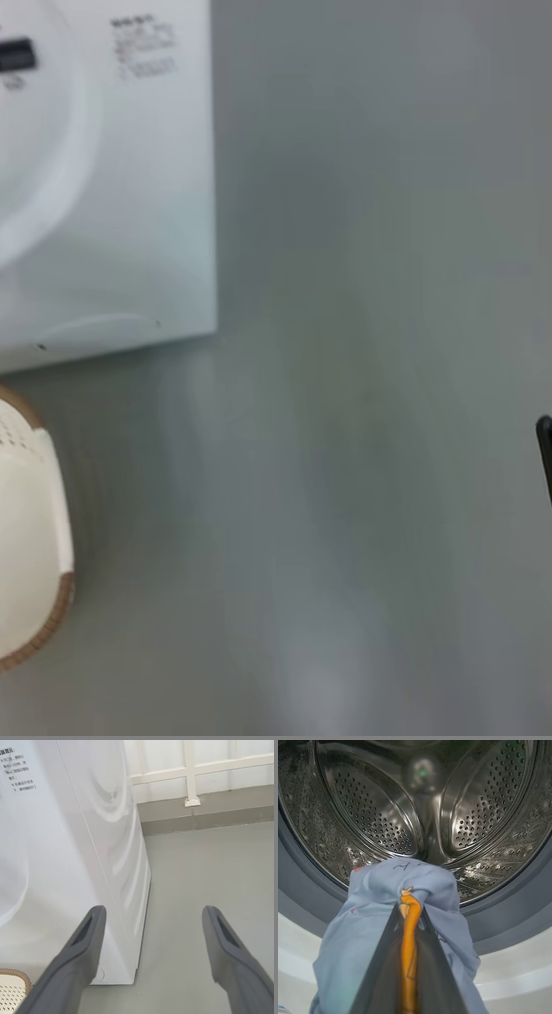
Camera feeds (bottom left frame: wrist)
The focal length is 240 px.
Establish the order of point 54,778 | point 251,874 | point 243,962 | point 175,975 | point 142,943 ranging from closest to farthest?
point 243,962 → point 54,778 → point 175,975 → point 142,943 → point 251,874

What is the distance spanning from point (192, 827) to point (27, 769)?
0.856 m

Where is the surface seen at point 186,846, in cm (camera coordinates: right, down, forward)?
(19.6, -11.9, 95.3)

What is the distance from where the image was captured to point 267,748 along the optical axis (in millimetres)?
932

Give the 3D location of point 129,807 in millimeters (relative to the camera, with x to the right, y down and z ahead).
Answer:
(-18, -172, 590)

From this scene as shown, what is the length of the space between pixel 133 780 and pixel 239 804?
45.8 cm

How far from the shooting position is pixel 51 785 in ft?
0.887

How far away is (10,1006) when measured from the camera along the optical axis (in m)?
0.530

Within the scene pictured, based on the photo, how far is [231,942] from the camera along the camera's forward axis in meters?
0.081

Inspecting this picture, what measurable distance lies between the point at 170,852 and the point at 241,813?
0.337m

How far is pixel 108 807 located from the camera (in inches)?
17.17

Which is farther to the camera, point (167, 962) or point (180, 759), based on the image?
point (180, 759)

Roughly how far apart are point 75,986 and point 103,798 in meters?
0.385

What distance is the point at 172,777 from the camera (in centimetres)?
99.6

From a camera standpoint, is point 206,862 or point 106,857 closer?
point 106,857

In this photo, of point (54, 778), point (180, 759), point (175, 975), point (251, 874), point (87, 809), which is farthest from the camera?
point (180, 759)

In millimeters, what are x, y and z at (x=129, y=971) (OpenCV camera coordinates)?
(-16, 191, 490)

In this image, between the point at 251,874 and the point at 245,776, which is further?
the point at 245,776

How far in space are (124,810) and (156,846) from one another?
0.493 m

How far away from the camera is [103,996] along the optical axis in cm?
53.1

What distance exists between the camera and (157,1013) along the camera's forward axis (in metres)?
0.474

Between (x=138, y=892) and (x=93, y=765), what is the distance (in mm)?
326

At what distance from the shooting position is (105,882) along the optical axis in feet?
1.313
